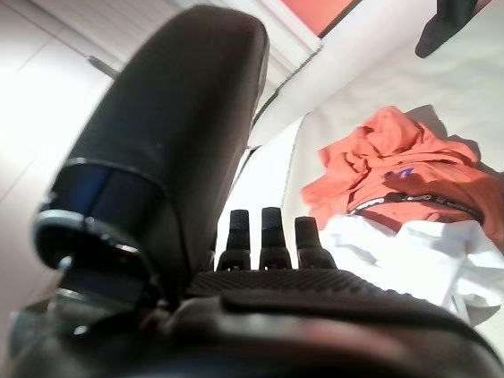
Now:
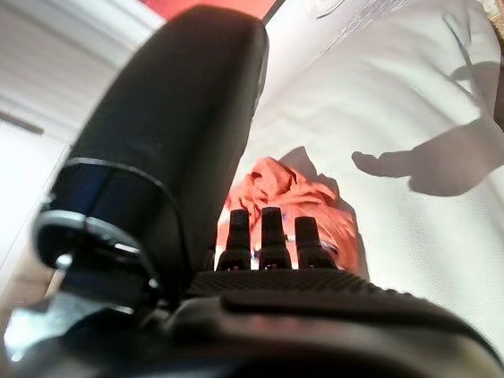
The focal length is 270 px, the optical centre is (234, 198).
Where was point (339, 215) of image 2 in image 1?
[483, 178]
